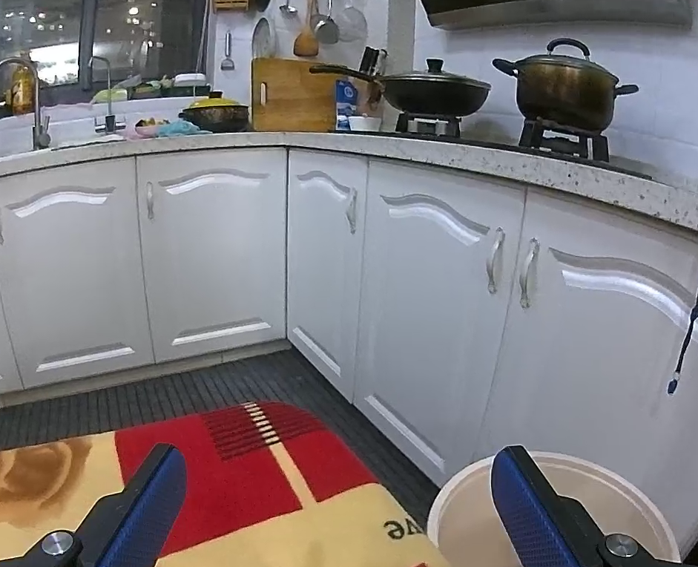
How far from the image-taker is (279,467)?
338 millimetres

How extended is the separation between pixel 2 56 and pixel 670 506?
240.5cm

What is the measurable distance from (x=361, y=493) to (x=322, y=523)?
0.042 m

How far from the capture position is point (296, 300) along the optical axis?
1.482 metres

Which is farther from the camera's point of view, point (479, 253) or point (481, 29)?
point (481, 29)

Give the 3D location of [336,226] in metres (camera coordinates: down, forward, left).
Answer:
(-0.147, 1.176, 0.032)

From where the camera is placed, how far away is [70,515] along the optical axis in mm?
259

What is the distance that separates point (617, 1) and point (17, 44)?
6.837 ft

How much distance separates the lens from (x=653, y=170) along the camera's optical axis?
915 mm

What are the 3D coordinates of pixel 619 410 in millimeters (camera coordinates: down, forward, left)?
(163, 534, -376)

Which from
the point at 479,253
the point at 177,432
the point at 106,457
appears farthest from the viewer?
the point at 479,253

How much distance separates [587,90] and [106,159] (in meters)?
1.188

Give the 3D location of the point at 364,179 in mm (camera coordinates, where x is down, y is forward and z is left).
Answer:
(-240, 1033, -36)

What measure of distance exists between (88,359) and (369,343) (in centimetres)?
86.7

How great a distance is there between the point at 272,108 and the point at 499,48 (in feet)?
2.638

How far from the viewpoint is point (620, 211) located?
51.3 cm

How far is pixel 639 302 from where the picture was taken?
1.652 feet

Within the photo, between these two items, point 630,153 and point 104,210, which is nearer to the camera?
point 630,153

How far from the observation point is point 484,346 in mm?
771

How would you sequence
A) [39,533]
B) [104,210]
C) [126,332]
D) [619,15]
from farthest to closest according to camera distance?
[126,332]
[104,210]
[619,15]
[39,533]

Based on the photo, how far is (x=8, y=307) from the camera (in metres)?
1.063

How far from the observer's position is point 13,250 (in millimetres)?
1032

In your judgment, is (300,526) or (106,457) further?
(106,457)
